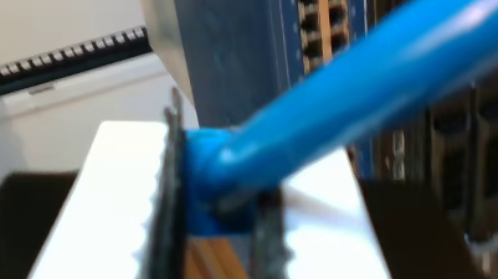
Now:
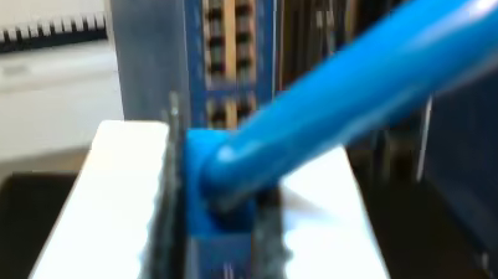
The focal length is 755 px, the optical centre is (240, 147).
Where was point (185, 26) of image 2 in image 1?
[284, 34]
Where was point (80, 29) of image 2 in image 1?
[117, 38]
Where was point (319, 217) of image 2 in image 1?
moved
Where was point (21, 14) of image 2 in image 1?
[41, 28]
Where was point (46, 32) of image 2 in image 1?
[85, 46]
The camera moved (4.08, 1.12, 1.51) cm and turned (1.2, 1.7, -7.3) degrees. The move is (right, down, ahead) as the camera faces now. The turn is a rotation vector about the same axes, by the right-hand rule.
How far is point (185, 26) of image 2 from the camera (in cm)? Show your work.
Match in image 1: (284, 34)
Lens distortion: small
Without the rotation = (284, 34) rotated by (-1.2, -1.7, 7.3) degrees = (274, 55)
Disparity in x = 274 - 185 = 89 px
Pixels from centre = 274 - 240 = 34 px
Depth = (focal length · move right - pixels from centre · move ahead) / disparity = (755 · 4.08 - 34 · 1.51) / 89 = (3080.4 - 51.34) / 89 = 3029.06 / 89 = 34.0 cm
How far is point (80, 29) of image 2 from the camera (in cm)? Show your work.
Match in image 1: (117, 38)
Lens distortion: small
Without the rotation = (117, 38) rotated by (-1.2, -1.7, 7.3) degrees = (108, 37)
Disparity in x = 108 - 80 = 28 px
Pixels from centre = 108 - 240 = -132 px
Depth = (focal length · move right - pixels from centre · move ahead) / disparity = (755 · 4.08 - (-132) · 1.51) / 28 = (3080.4 - (-199.32)) / 28 = 3279.72 / 28 = 117.1 cm
